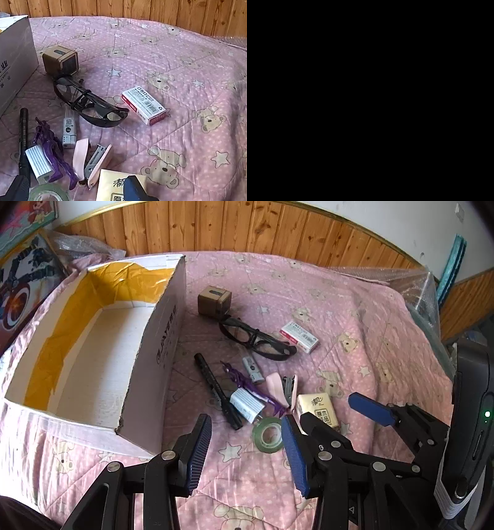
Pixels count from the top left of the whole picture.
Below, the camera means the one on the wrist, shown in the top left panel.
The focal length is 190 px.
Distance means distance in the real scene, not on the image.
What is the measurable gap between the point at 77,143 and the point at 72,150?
0.76 inches

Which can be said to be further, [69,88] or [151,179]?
[69,88]

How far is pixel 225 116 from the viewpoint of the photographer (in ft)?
1.008

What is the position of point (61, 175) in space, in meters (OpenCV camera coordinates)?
(-0.070, 0.087, 0.199)

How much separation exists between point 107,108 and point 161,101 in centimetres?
11.0

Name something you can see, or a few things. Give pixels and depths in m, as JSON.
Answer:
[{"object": "purple toy", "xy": [53, 148], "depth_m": 0.219}, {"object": "pink stapler", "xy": [94, 164], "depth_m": 0.213}]

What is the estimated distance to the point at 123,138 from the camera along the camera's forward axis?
26.8 cm

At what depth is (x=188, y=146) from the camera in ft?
0.878

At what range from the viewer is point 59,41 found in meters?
0.476

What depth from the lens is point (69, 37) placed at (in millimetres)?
498

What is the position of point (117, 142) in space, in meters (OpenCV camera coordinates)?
(-0.008, 0.059, 0.260)

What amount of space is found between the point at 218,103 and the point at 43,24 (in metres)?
0.576

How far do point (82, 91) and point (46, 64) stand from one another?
114 mm

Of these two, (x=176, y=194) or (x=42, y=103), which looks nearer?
(x=176, y=194)

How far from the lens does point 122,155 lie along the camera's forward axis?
24.5 cm

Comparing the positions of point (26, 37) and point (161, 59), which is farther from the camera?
point (161, 59)

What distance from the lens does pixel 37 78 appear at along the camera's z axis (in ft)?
1.164

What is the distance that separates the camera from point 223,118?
304 millimetres
